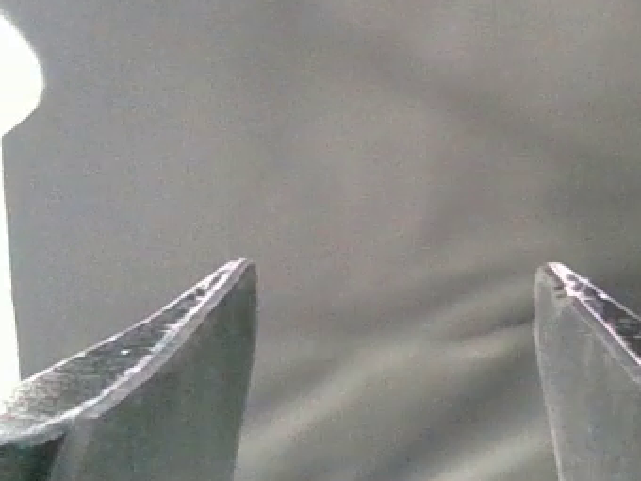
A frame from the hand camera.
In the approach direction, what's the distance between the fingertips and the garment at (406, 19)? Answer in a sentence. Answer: To be level with the garment at (406, 19), the gripper must still advance 0.134 m.
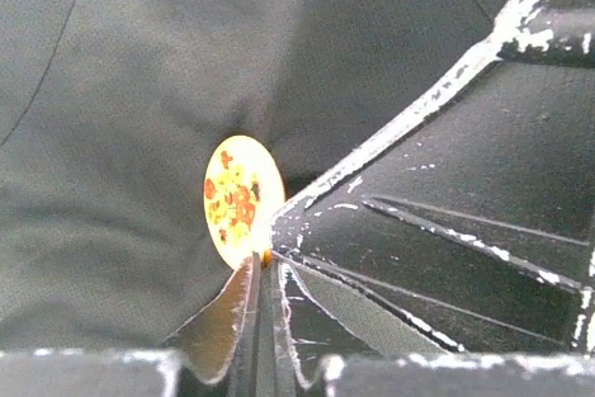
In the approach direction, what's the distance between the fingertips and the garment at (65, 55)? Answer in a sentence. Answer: To be level with the garment at (65, 55), the gripper must still advance 0.065 m.
